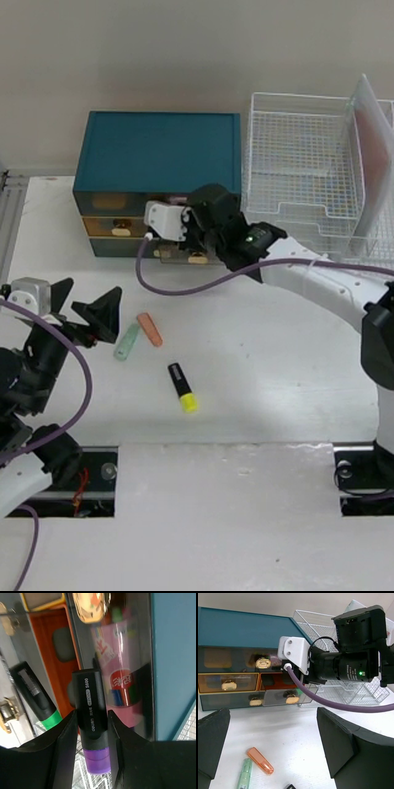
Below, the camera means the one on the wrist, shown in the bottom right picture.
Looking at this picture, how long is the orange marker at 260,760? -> 3.5 inches.
